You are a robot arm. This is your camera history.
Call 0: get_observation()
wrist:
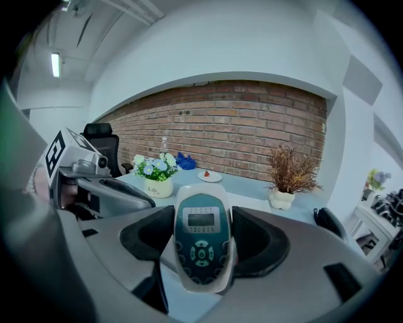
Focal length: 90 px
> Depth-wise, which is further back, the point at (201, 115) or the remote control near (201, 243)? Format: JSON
{"value": "point at (201, 115)"}
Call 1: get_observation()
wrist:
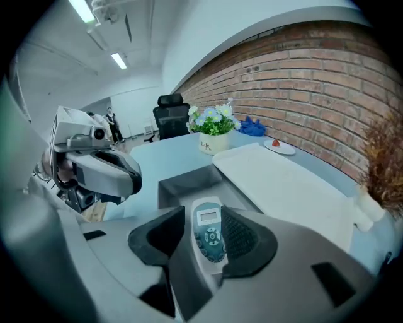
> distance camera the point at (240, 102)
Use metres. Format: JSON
{"value_m": 0.65}
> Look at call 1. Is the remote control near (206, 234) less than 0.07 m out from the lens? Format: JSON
{"value": false}
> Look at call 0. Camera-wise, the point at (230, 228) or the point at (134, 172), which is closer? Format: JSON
{"value": "point at (230, 228)"}
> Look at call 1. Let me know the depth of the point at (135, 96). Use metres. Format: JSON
{"value_m": 3.12}
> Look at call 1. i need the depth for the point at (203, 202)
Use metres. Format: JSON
{"value_m": 0.15}
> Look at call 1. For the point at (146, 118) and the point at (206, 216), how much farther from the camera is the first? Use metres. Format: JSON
{"value_m": 3.51}
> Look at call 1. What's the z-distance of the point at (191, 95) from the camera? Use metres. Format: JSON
{"value_m": 1.43}
